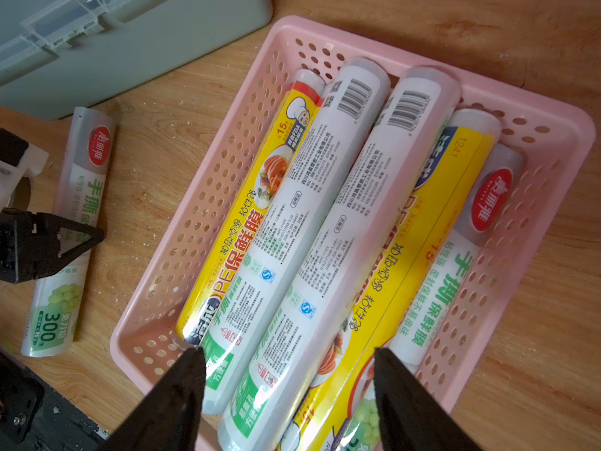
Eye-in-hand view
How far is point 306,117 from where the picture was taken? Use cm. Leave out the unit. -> 26.2
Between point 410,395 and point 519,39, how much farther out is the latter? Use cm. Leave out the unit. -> 18.8
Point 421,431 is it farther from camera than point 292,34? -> no
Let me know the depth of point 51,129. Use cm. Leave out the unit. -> 41.0
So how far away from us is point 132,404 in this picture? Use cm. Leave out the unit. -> 31.9
